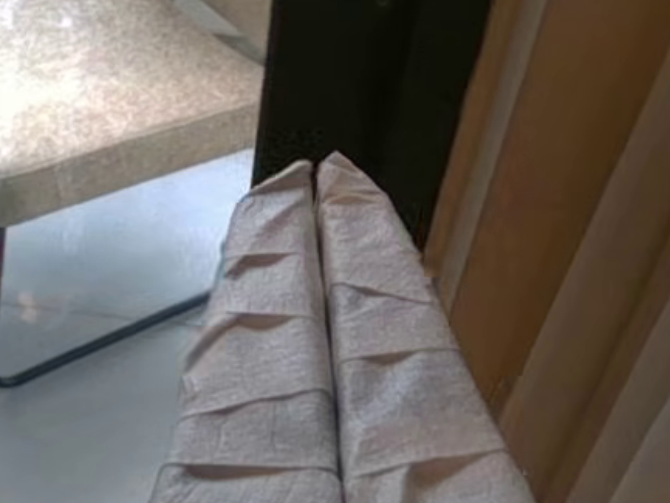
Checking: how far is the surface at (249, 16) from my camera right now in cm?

140 centimetres

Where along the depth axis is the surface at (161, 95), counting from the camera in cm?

132 centimetres

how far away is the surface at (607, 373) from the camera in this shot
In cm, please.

51 centimetres

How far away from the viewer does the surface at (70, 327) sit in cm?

147 centimetres

